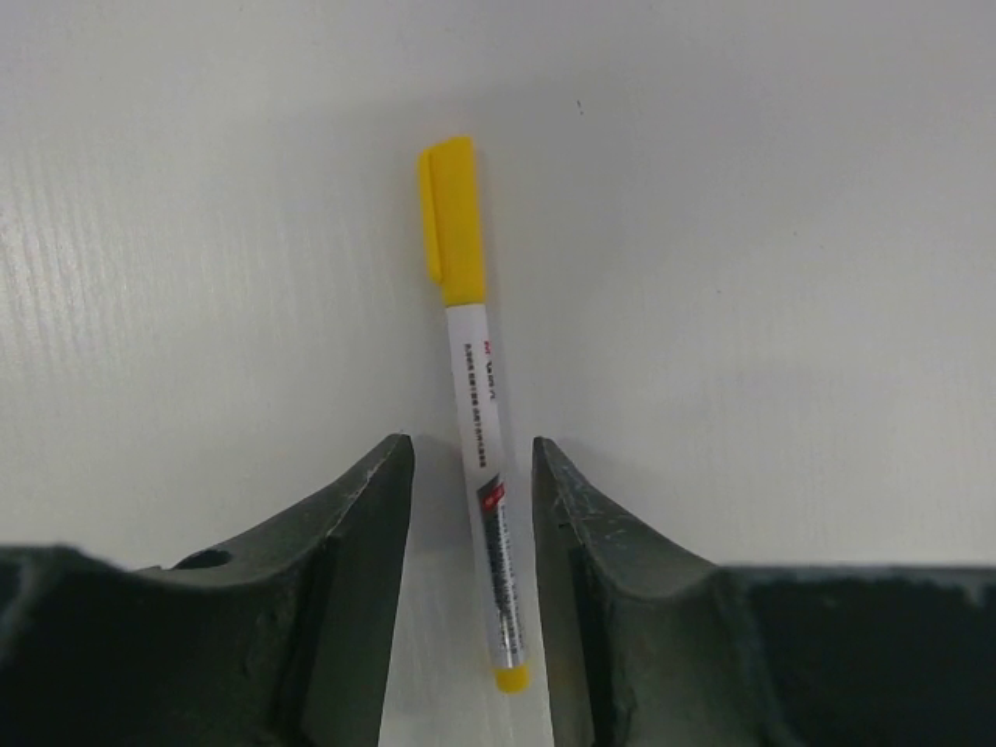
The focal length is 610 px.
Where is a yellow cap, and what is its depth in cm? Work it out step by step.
Pixel: (447, 185)
Edges: (444, 142), (459, 303)
Span in pixels = √((459 - 444)² + (303 - 142)²) = 162 px
Real span ≈ 3.9 cm
Depth = focal length · real span / span in pixels = 610 · 3.9 / 162 = 14.7 cm
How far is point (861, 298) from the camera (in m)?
0.181
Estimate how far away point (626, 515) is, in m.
0.094
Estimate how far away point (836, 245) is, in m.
0.179
